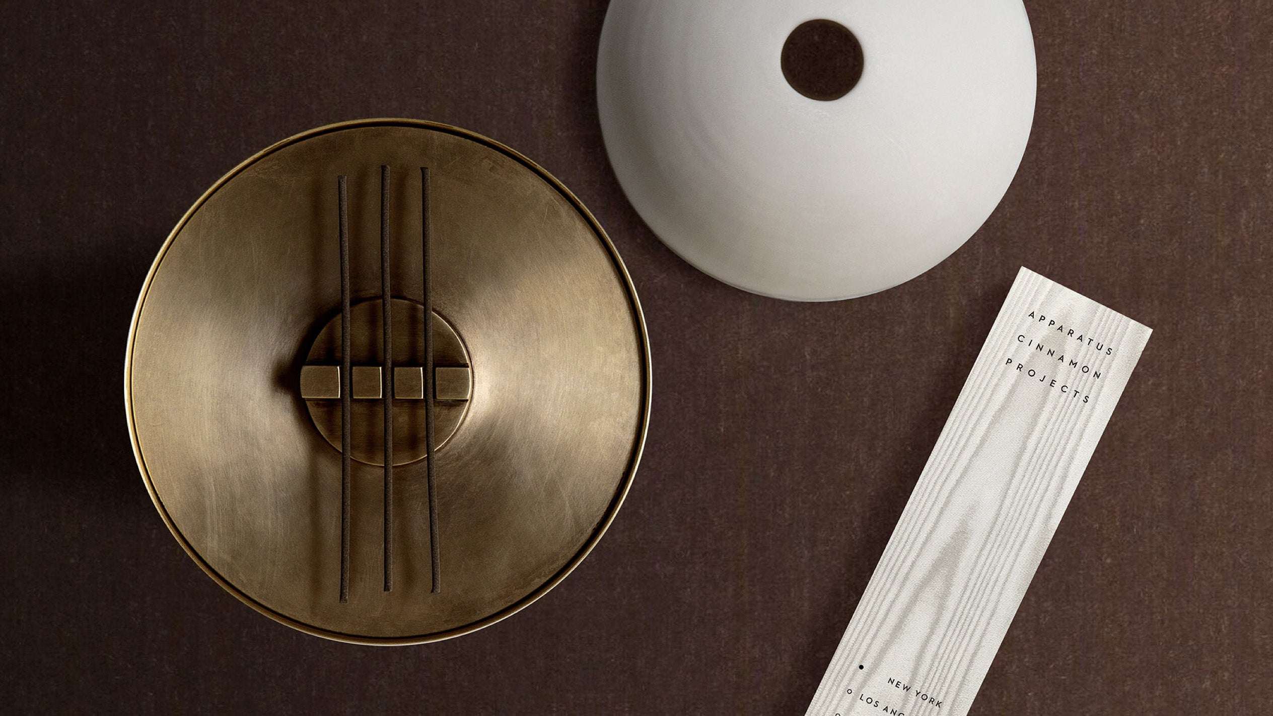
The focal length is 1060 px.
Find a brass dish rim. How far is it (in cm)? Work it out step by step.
Pixel: (609, 507)
Endpoints: (360, 641), (440, 125)
Apparent size = sqrt((440 - 360)**2 + (641 - 125)**2) = 522 px
Physical size ~ 16.0 cm
Depth = focal length * physical size / apparent size = 1060 * 16.0 / 522 = 32.5 cm
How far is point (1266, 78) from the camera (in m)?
0.437
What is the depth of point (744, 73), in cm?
34.8
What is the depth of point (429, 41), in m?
0.423
